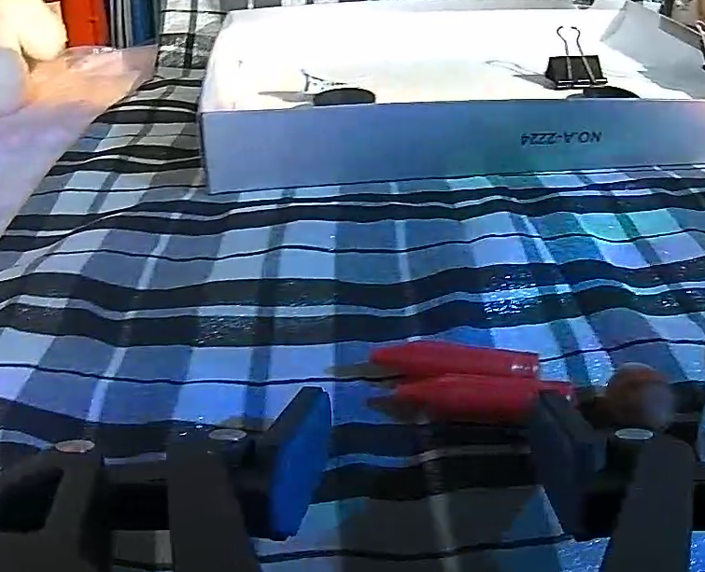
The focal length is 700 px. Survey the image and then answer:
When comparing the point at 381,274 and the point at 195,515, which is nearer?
the point at 195,515

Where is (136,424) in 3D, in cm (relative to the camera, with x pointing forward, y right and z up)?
(17.9, -5.8, -3.7)

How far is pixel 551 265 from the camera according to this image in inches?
8.96

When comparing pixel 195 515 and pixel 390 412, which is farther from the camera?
pixel 390 412

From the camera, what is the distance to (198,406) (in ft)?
0.608

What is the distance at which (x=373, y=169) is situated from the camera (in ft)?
0.932

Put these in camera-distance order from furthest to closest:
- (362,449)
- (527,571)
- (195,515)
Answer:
1. (362,449)
2. (527,571)
3. (195,515)

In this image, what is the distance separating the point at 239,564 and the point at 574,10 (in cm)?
50.0

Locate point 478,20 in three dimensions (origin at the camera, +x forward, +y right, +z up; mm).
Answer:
(467, 88, 190)

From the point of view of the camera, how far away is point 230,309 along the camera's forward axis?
0.719 ft

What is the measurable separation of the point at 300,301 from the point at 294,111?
0.088 m

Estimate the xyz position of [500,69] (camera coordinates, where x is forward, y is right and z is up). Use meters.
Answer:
(0.416, 0.091, 0.136)

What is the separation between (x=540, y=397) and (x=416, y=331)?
81mm

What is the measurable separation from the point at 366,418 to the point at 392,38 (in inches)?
13.85

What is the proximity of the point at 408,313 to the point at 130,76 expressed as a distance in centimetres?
32.8

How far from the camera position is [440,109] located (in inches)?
10.81

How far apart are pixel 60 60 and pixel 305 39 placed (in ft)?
0.647

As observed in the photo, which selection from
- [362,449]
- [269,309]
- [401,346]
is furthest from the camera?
[269,309]

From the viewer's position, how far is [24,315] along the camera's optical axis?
0.690 ft

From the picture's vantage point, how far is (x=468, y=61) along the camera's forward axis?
43.1 centimetres

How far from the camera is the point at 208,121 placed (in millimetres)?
268

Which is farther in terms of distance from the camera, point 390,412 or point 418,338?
point 418,338

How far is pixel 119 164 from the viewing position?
0.313 metres
